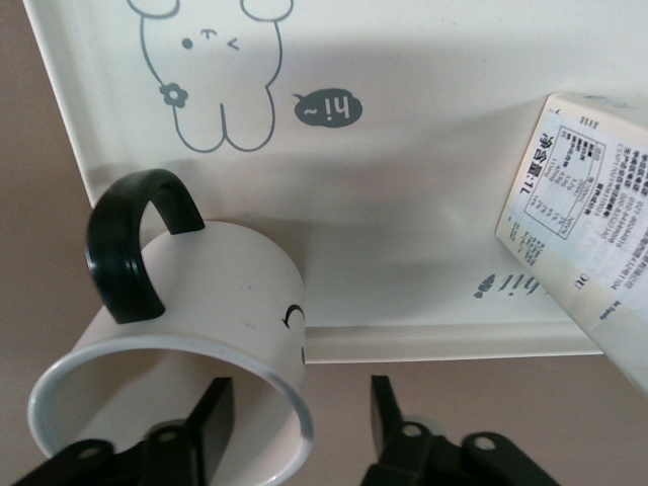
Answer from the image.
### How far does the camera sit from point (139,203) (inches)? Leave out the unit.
4.9

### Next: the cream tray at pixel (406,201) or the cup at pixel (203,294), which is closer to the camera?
cup

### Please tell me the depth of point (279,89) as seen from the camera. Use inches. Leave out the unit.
6.3

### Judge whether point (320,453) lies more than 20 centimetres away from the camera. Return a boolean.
true

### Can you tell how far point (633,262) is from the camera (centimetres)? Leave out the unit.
13.0

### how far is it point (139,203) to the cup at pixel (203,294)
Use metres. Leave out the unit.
0.037

